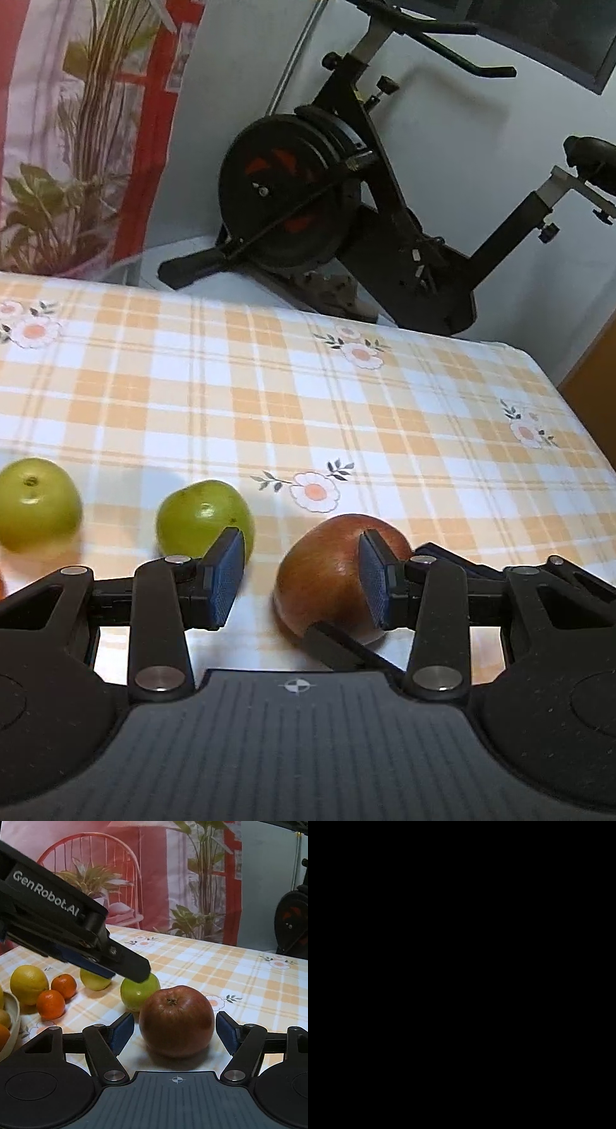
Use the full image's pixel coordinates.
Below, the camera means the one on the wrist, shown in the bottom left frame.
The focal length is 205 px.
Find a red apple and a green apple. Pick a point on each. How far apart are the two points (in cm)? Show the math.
Red apple: at (176, 1020), depth ≈ 15.0 cm
Green apple: at (140, 992), depth ≈ 21.2 cm
Difference across the image ≈ 4.0 cm
Depth difference = 21.2 - 15.0 = 6.2 cm
Straight-line distance = sqrt(difference across the image^2 + depth difference^2) = sqrt(4.0^2 + 6.2^2) = 7.4 cm
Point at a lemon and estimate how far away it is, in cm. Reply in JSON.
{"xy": [29, 984], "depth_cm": 21.7}
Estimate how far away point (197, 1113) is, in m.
0.040
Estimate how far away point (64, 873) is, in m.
0.579
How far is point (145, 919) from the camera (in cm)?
80.1
